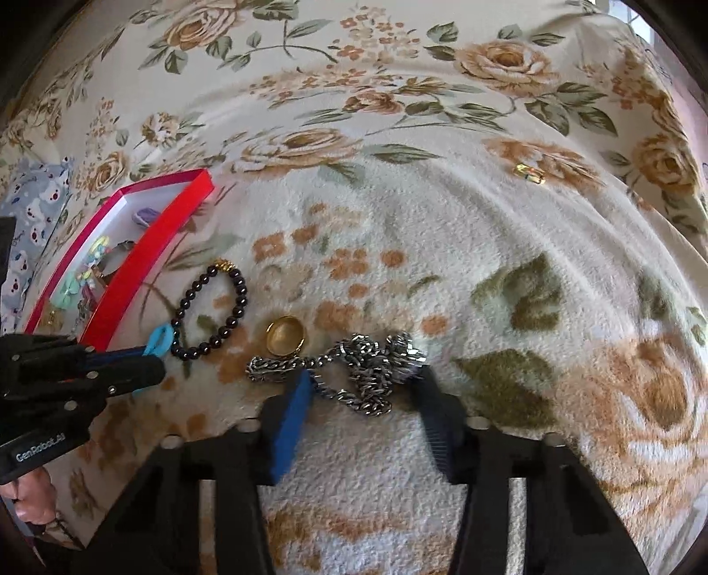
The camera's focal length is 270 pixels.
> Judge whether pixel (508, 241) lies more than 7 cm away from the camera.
Yes
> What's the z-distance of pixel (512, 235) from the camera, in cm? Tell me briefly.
The photo places pixel (512, 235) at a depth of 15.1 cm.
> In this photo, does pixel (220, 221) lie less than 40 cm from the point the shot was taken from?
Yes
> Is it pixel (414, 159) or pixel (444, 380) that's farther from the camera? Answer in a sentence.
Between pixel (414, 159) and pixel (444, 380), the greater distance from the camera belongs to pixel (414, 159).
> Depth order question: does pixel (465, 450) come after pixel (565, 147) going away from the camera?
No
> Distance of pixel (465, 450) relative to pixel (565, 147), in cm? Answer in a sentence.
Measured in 3D, the distance from pixel (565, 147) to pixel (465, 450) is 39.3 cm.
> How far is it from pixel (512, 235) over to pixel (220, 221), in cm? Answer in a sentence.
Pixel (220, 221) lies at a distance from pixel (512, 235) of about 22.7 cm.
